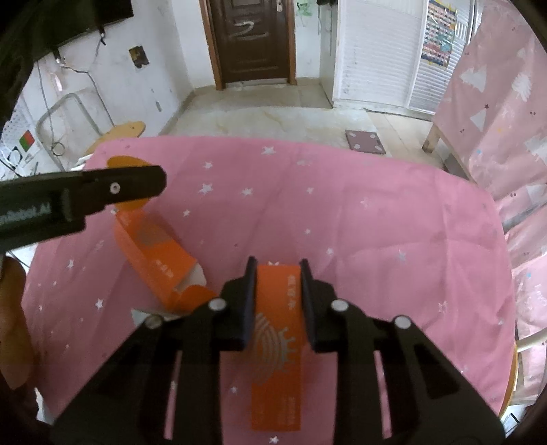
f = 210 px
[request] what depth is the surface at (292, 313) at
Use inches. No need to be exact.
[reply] 4 in
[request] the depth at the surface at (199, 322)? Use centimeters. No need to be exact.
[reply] 6 cm
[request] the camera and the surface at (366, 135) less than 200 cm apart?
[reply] yes
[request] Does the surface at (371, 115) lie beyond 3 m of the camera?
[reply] no
